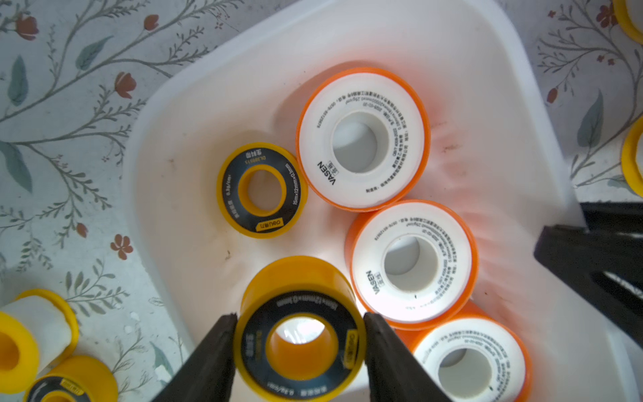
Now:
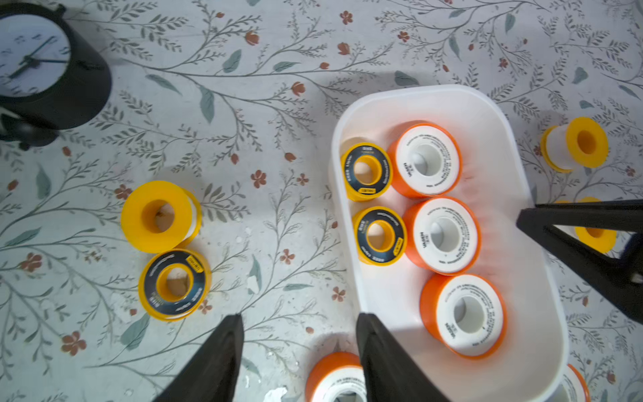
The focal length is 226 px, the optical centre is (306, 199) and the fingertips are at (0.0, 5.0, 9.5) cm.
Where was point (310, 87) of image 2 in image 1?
[142, 74]
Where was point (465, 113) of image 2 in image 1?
[421, 26]
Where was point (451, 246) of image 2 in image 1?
[426, 277]
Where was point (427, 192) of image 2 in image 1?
[368, 203]
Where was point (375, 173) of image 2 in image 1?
[277, 191]
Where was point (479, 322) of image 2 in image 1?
[483, 380]
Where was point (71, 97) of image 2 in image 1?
out of view
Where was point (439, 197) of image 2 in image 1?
[393, 204]
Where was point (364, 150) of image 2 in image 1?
[249, 159]
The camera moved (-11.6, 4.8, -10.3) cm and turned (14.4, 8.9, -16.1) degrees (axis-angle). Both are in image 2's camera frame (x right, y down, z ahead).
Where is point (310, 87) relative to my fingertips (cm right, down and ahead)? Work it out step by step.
Match in image 1: (142, 74)
Lens distortion: small
Without the rotation = (142, 74) rotated by (-14.4, -8.9, 16.1) degrees = (143, 87)
Disparity in x = 143 - 310 = -167 px
Pixels from centre = 143 - 306 = -163 px
Depth = (focal length × move right - pixels from centre × move ahead) / disparity = (226 × (-11.6) - (-163) × (-10.3)) / (-167) = (-2621.6 - 1678.9) / (-167) = -4300.5 / (-167) = 25.8 cm
Right of the camera ≈ 0.5 cm
Down from the camera ≈ -11.9 cm
From the fingertips = (right, down, depth) - fingertips = (0.5, -11.9, 25.8) - (0.0, 5.0, 9.5) = (0.5, -16.9, 16.3) cm
Between the fingers? no
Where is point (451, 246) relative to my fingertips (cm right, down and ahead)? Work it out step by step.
Match in image 1: (426, 277)
Lens distortion: small
Without the rotation = (426, 277) rotated by (-14.4, -8.9, 16.1) degrees = (362, 369)
Disparity in y = 369 - 246 = 123 px
Pixels from centre = 369 - 199 = 170 px
Depth = (focal length × move down - pixels from centre × move ahead) / disparity = (226 × 4.8 - 170 × (-10.3)) / 123 = (1084.8 - (-1751)) / 123 = 2835.8 / 123 = 23.1 cm
Right of the camera ≈ 15.0 cm
Down from the camera ≈ 4.5 cm
From the fingertips = (right, down, depth) - fingertips = (15.0, 4.5, 23.1) - (0.0, 5.0, 9.5) = (15.0, -0.5, 13.6) cm
Between the fingers? no
